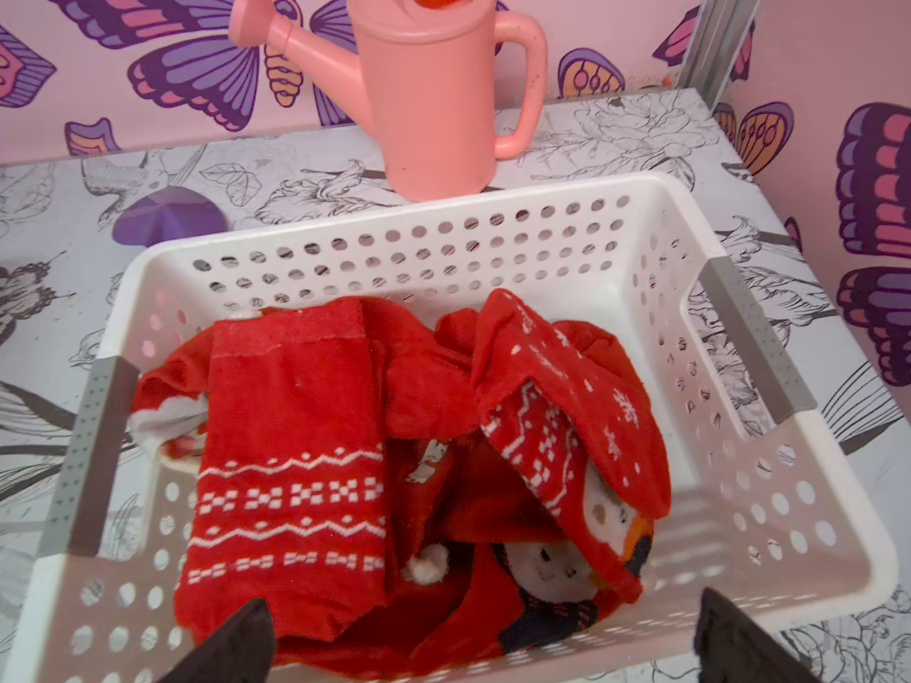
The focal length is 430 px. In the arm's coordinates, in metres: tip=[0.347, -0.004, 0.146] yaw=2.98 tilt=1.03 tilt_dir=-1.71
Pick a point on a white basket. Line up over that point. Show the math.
White basket: pixel (603, 249)
Where the gripper would land: (493, 642)
Error right in the picture: about 0.073 m
Error up in the picture: about 0.206 m
Picture right, in the arm's axes = (cos(yaw), sin(yaw)) = (cos(2.98), sin(2.98)) = (-0.987, 0.161)
Picture up, in the arm's axes = (-sin(yaw), cos(yaw)) = (-0.161, -0.987)
Move = error right * picture right + error up * picture up = 0.073 * (-0.987, 0.161) + 0.206 * (-0.161, -0.987) = (-0.105, -0.192) m
Target = tip + move = (0.347, -0.004) + (-0.105, -0.192) = (0.242, -0.196) m
Length of the move = sqrt((-0.105)^2 + (-0.192)^2) = 0.219 m
Already lined up (within 0.02 m)? 0.219 >= 0.02, so no
